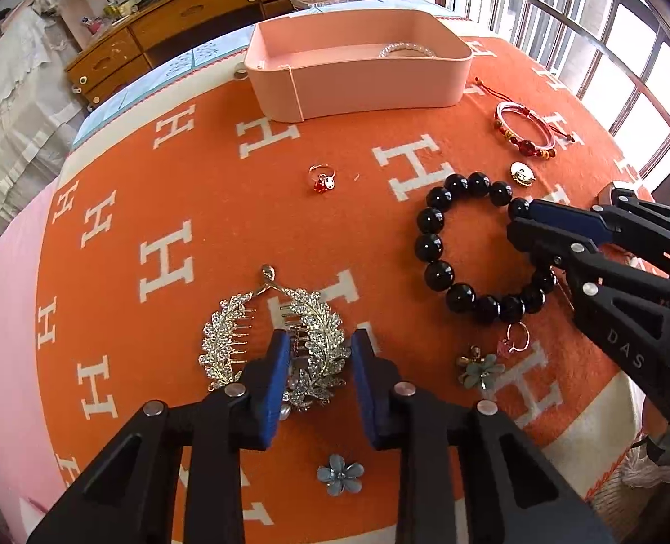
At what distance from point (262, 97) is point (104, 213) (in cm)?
17.1

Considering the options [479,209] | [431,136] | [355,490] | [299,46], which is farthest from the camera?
[299,46]

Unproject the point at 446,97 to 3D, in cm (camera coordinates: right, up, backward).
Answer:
(8.7, 13.2, -16.8)

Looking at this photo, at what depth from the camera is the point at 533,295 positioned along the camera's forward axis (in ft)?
0.38

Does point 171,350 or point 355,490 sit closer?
point 355,490

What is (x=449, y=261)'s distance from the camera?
0.14 meters

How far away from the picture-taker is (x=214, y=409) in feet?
0.22

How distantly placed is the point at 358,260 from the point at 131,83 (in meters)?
1.28

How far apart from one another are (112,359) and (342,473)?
0.527 ft

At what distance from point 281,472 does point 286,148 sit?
0.645ft

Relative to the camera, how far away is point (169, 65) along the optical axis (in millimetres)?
276

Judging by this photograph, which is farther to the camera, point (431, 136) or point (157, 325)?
point (431, 136)

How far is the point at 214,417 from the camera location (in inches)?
2.52

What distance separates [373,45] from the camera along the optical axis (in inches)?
8.53

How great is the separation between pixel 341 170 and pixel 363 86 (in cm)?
6.7

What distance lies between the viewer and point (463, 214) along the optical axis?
0.15m

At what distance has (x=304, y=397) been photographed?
0.12 meters

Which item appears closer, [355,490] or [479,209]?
[355,490]

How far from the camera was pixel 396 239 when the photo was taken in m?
0.14

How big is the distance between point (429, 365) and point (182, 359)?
0.429 feet

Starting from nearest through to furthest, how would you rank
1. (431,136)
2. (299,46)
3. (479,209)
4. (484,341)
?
(484,341) < (479,209) < (431,136) < (299,46)

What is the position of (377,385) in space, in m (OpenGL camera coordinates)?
(0.014, -0.037, -0.085)

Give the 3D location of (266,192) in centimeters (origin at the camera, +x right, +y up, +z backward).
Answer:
(-4.2, 4.9, -16.3)
